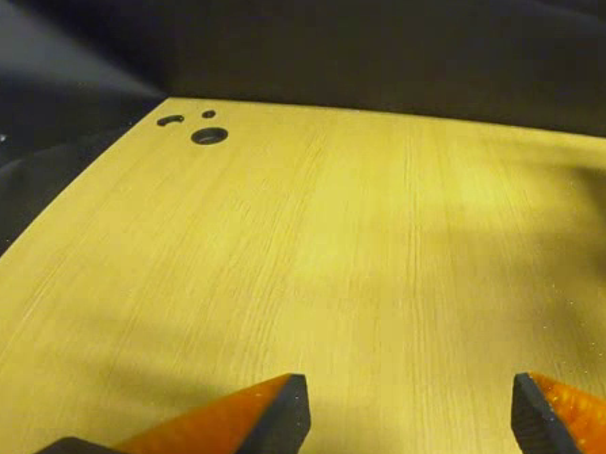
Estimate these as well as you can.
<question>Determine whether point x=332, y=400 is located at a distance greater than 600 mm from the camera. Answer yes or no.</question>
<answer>no</answer>
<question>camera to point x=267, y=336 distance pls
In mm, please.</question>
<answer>I'd estimate 336 mm.</answer>
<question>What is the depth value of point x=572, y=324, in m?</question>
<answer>Maybe 0.32 m.</answer>
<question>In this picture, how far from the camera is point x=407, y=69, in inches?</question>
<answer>The depth is 22 in.</answer>
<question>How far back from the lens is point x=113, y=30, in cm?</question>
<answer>That's 57 cm.</answer>
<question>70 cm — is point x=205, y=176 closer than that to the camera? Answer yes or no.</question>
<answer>yes</answer>
